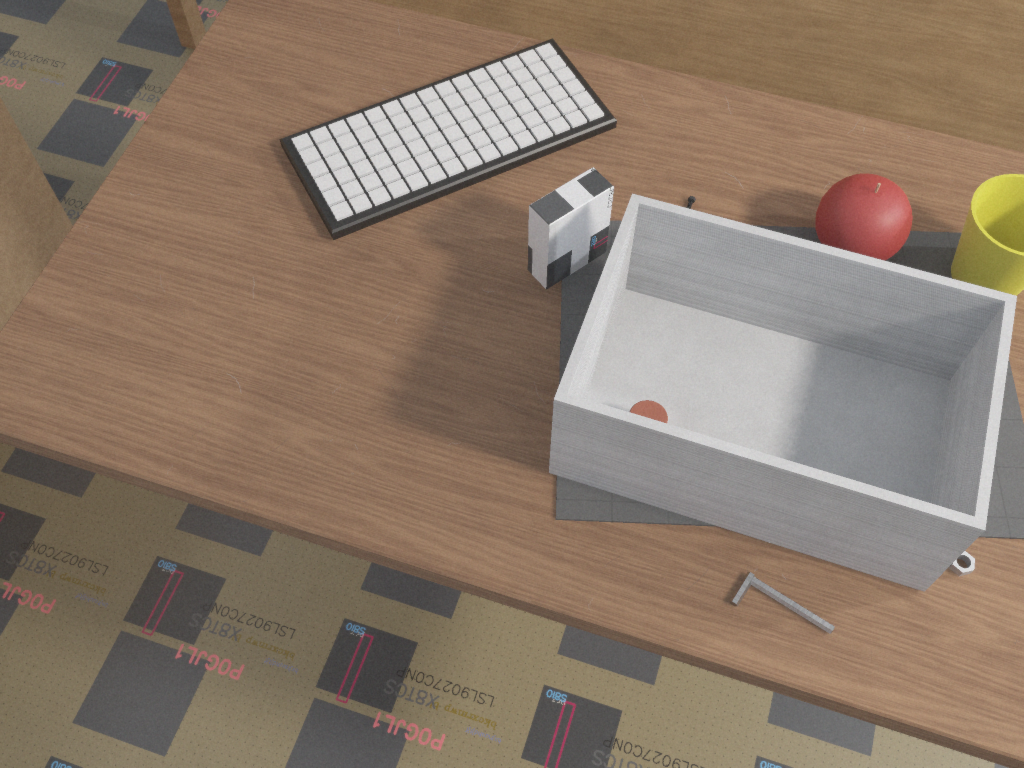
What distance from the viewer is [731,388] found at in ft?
2.926

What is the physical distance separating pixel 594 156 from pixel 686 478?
38.4 centimetres

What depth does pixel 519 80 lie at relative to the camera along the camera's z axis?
1058mm

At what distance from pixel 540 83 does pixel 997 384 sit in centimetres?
52.9

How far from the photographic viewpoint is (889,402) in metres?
0.885

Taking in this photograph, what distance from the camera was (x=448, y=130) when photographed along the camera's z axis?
3.359ft

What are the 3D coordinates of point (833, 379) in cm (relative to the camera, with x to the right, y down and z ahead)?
(27.1, -0.4, 89.6)

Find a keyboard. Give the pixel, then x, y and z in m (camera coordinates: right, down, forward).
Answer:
(444, 137), at (-0.065, -0.237, 1.023)

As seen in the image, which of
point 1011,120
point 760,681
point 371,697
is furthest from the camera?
point 371,697

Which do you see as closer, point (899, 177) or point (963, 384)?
point (963, 384)

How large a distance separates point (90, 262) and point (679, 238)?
52.9 cm

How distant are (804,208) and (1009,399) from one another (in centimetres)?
25.2

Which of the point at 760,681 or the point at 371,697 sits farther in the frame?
the point at 371,697

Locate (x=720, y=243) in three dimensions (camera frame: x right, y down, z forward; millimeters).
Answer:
(167, -112, 850)

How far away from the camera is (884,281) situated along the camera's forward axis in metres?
0.822

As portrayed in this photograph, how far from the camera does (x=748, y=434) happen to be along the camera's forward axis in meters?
0.870

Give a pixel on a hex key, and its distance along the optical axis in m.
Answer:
[779,598], 0.799 m

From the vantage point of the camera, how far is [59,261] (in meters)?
0.966

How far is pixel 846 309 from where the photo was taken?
0.864 meters
